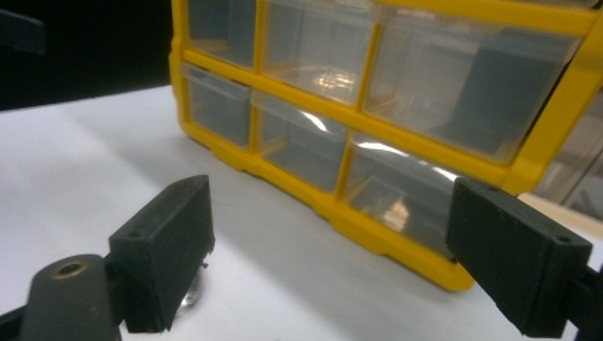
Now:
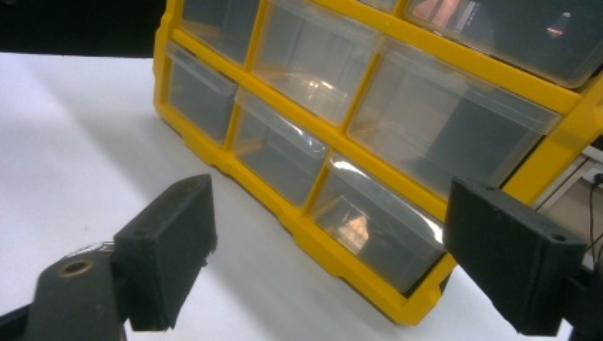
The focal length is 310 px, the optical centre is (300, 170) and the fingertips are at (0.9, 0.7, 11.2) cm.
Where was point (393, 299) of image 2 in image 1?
[442, 267]
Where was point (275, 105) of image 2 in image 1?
[289, 99]
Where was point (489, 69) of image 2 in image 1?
[495, 10]
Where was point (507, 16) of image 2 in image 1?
out of view
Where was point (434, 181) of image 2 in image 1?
[463, 140]
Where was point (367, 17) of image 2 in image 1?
out of view
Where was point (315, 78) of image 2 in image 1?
[323, 68]
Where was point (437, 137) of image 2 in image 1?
[459, 97]
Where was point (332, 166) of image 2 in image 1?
[354, 146]
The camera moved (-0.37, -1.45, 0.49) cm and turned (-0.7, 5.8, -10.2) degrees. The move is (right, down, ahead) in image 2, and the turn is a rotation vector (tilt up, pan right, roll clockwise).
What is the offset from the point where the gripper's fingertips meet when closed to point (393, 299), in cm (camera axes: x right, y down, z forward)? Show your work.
Same point in image 1: (442, 267)
Lens distortion: small
Corrected for the turn = (442, 267) rotated by (0.7, -5.8, 10.2) degrees = (387, 279)
Shift in y = 279 − 299 = -20 px
Pixels from centre = 279 − 170 = 109 px
Depth = (focal length × move down − pixels from centre × move ahead) ÷ shift = (310 × (-1.45) − 109 × 0.49) ÷ (-20) = (-449.5 − 53.41) ÷ (-20) = -502.91 ÷ (-20) = 25.1 cm
Right of the camera = (x − centre x) × depth ÷ focal length = (393 − 300) × 25.1 ÷ 310 = 7.5 cm
Down from the camera = (y − centre y) × depth ÷ focal length = (299 − 170) × 25.1 ÷ 310 = 10.4 cm
From the fingertips = (right, down, depth) − fingertips = (7.5, 10.4, 25.1) − (0.9, 0.7, 11.2) = (6.6, 9.7, 13.9) cm
Between the fingers? no
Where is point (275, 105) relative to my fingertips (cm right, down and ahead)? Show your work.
Same point in image 1: (289, 99)
Lens distortion: small
Corrected for the turn = (289, 99) rotated by (0.7, -5.8, 10.2) degrees = (271, 91)
Shift in y = 91 − 105 = -14 px
Pixels from centre = 91 − 170 = -79 px
Depth = (focal length × move down − pixels from centre × move ahead) ÷ shift = (310 × (-1.45) − (-79) × 0.49) ÷ (-14) = (-449.5 − (-38.71)) ÷ (-14) = -410.79 ÷ (-14) = 29.3 cm
Right of the camera = (x − centre x) × depth ÷ focal length = (275 − 300) × 29.3 ÷ 310 = -2.4 cm
Down from the camera = (y − centre y) × depth ÷ focal length = (105 − 170) × 29.3 ÷ 310 = -6.1 cm
From the fingertips = (right, down, depth) − fingertips = (-2.4, -6.1, 29.3) − (0.9, 0.7, 11.2) = (-3.3, -6.8, 18.1) cm
Between the fingers? no
